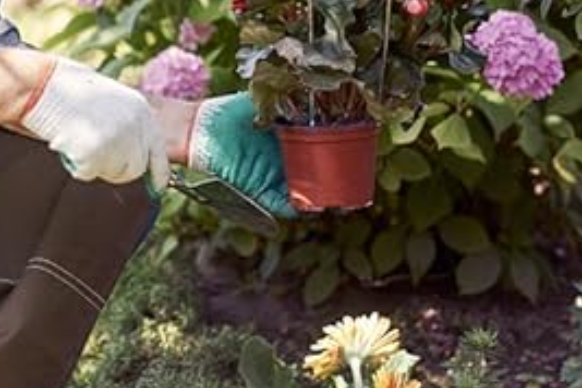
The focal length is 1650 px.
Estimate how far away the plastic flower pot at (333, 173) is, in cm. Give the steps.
Opposite edges: (283, 166), (377, 166)
Actual size ≈ 12.7 cm
Size in pixels = 377 − 283 = 94 px
Distance from the camera = focal length × actual size / size in pixels = 1650 × 12.7 / 94 = 222.9 cm
